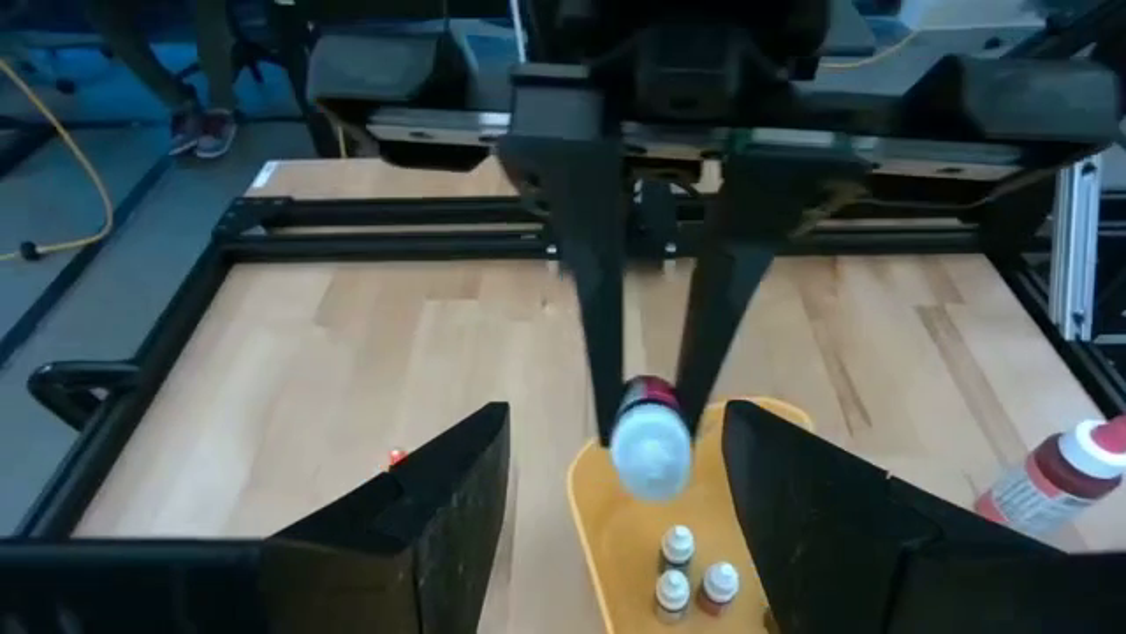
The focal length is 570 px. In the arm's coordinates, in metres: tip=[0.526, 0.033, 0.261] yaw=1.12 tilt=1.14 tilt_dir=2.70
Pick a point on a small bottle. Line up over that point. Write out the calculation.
Small bottle: pixel (1074, 467)
Spot straight below the gripper: (618, 471)
Offset right in the image ≈ 0.250 m
Offset up in the image ≈ 0.093 m
Image right, in the arm's axes = (cos(yaw), sin(yaw)) = (cos(1.12), sin(1.12)) = (0.436, 0.900)
Image up, in the arm's axes = (-sin(yaw), cos(yaw)) = (-0.900, 0.436)
Move = offset right * image right + offset up * image up = 0.250 * (0.436, 0.900) + 0.093 * (-0.900, 0.436) = (0.025, 0.266) m
Goal = tip + move = (0.526, 0.033) + (0.025, 0.266) = (0.551, 0.299) m
Distance to move = sqrt(0.025^2 + 0.266^2) = 0.267 m
Lined up before moving (within 0.02 m)? 0.267 >= 0.02, so no
